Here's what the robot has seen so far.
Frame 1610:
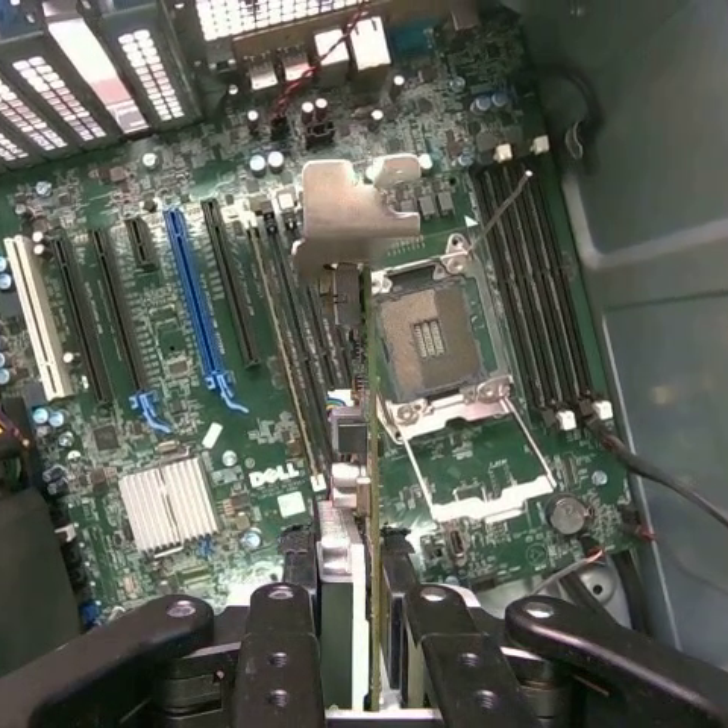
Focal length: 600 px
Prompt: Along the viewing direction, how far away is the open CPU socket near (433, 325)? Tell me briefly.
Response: Approximately 32.3cm.

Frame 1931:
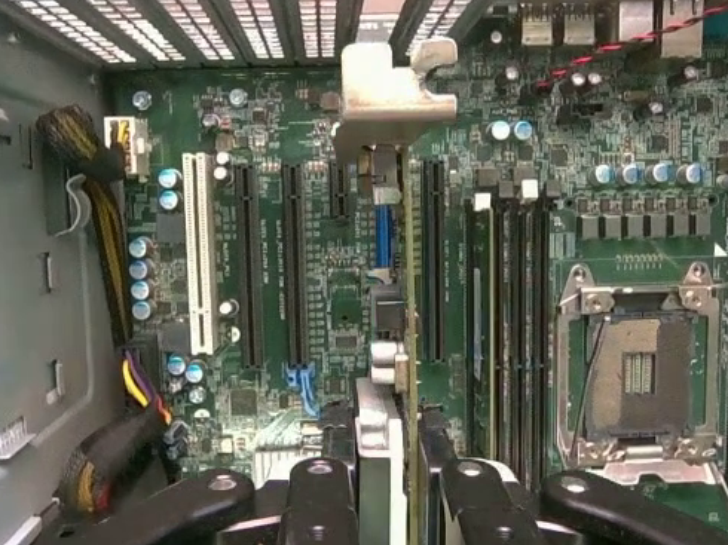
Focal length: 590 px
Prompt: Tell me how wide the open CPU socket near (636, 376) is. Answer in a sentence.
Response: My estimate is 7.7cm.

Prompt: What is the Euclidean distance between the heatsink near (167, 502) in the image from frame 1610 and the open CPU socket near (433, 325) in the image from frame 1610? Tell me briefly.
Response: Best guess: 17.0cm.

